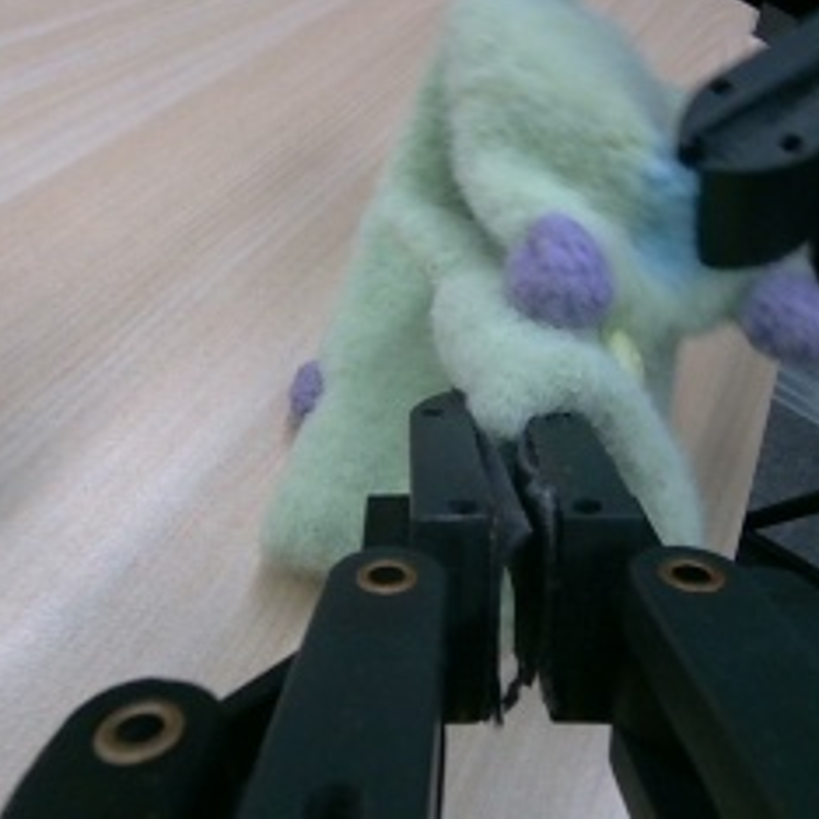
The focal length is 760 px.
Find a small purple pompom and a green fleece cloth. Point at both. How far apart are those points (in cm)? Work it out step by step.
Small purple pompom: pixel (792, 320), depth ≈ 11.7 cm
Green fleece cloth: pixel (537, 141), depth ≈ 11.6 cm
Gap in the image plane ≈ 4.8 cm
Depth gap = 11.7 - 11.6 = 0.1 cm
Distance = √(gap in the image plane² + depth gap²) = √(4.8² + 0.1²) = 4.8 cm
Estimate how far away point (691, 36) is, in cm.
35.2
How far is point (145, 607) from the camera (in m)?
0.134
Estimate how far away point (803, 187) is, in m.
0.106
